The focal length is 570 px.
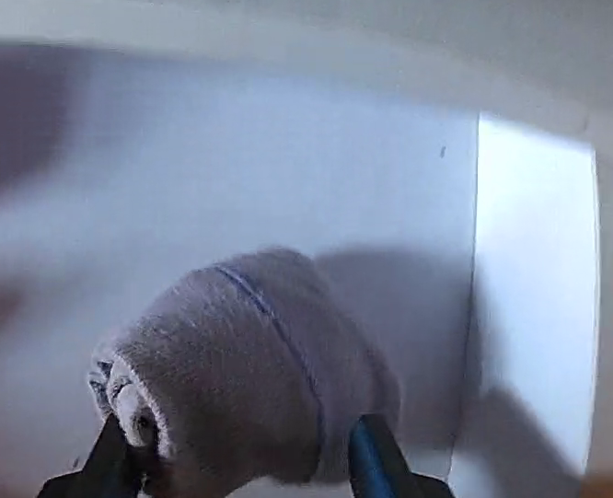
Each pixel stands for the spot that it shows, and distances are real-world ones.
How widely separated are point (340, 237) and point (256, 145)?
0.045m

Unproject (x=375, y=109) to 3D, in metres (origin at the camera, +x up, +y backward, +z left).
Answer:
(0.053, -0.213, -0.027)

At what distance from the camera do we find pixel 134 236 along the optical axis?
18.4 cm

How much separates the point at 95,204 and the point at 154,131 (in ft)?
0.114

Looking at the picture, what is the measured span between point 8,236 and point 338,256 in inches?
4.51

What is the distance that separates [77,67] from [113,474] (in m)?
0.170

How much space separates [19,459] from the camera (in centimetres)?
15.6

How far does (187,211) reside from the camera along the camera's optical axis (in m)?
0.189

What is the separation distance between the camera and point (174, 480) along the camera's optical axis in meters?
0.094

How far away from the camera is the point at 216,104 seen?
0.204m

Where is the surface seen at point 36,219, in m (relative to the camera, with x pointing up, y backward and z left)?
(0.011, -0.181, 0.093)

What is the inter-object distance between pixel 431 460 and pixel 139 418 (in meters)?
0.111

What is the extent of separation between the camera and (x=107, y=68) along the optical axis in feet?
0.671

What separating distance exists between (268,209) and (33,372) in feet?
0.314

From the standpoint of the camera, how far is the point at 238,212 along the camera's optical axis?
0.191m

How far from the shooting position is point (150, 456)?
0.095 m

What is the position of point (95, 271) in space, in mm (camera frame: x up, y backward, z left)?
(-7, -178, 69)

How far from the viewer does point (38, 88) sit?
0.198 m
